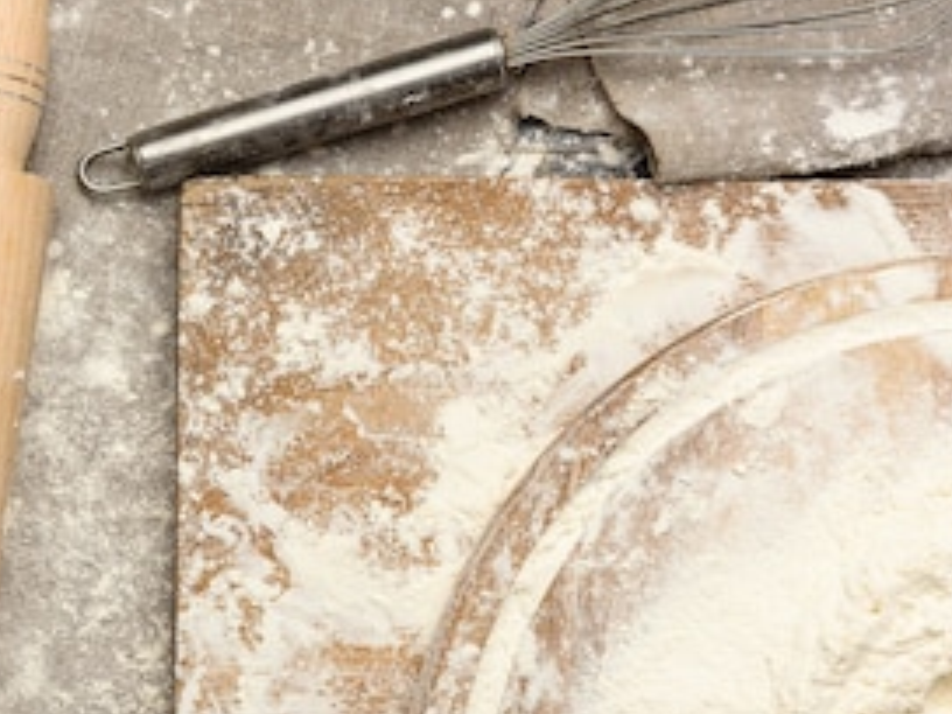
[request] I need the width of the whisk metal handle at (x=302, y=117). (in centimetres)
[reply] 2.1
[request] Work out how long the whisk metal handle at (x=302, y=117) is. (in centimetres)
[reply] 14.5
